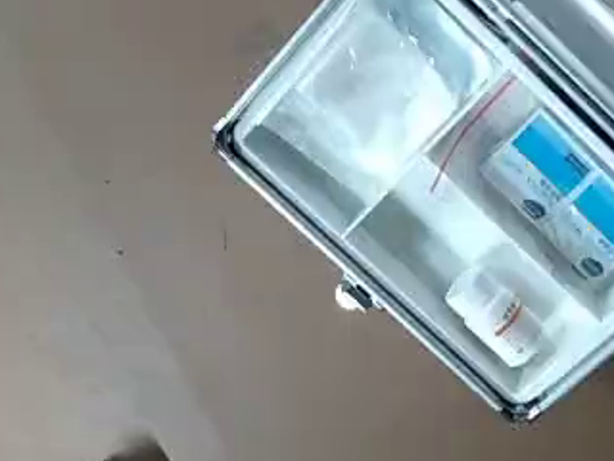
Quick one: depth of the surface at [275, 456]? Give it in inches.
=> 23.9 inches
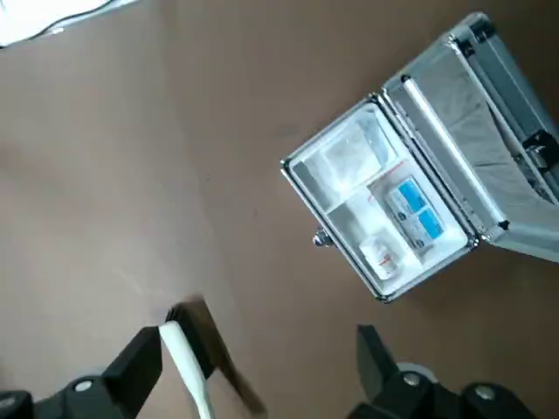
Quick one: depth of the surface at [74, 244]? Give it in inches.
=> 24.6 inches
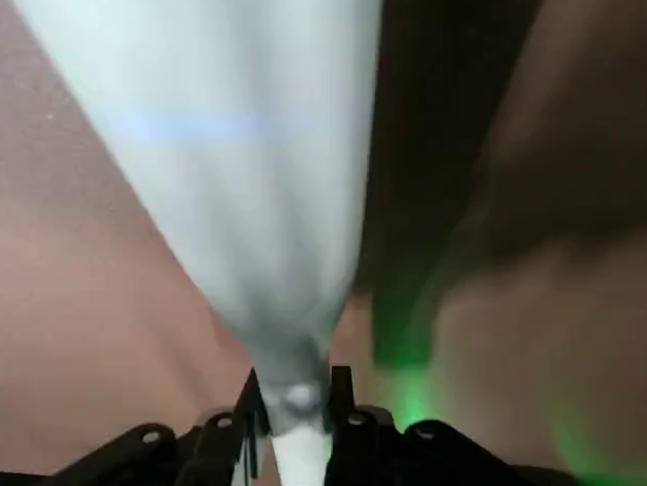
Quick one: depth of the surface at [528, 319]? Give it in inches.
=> 7.3 inches
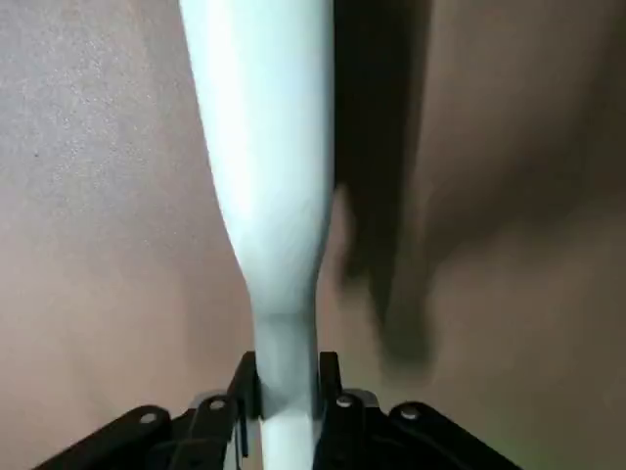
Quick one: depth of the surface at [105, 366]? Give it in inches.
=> 9.2 inches
